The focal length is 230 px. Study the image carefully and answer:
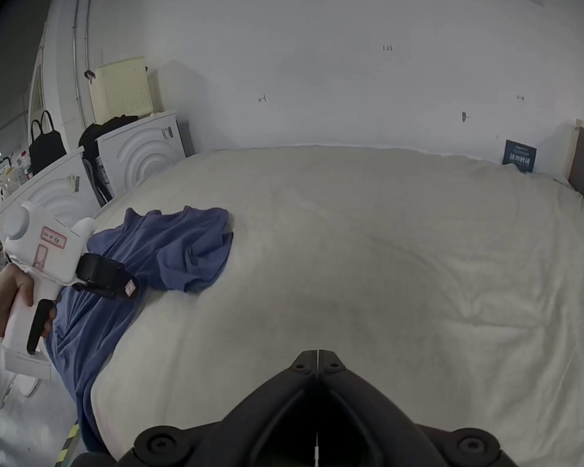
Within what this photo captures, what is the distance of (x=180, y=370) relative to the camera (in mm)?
204

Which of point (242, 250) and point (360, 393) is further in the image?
point (242, 250)

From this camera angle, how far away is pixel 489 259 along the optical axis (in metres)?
0.251

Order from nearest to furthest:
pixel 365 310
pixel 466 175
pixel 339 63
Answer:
pixel 365 310 < pixel 466 175 < pixel 339 63

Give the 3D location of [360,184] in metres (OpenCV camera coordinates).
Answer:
(0.156, -0.116, 0.507)

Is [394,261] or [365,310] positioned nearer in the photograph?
[365,310]

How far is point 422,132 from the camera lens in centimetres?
83.9

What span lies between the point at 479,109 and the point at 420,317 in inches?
39.83

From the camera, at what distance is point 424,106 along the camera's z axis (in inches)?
30.54

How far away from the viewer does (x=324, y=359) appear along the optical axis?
9.2 centimetres

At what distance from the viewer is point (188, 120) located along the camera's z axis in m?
1.384

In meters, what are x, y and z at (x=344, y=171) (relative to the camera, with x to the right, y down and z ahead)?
(0.141, -0.174, 0.602)

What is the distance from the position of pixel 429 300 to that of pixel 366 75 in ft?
3.278

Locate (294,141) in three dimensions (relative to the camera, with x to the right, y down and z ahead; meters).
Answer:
(0.005, -0.493, 1.156)

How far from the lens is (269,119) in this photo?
3.765 ft

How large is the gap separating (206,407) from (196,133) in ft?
5.355

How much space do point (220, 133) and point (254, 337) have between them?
1.401 meters

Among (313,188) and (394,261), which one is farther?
(313,188)

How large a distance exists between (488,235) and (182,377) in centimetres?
49.9

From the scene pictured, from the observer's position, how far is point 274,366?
0.197 meters

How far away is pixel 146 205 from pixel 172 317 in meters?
0.545

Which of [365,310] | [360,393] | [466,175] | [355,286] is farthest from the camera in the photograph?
[466,175]

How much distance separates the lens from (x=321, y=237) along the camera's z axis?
0.355m
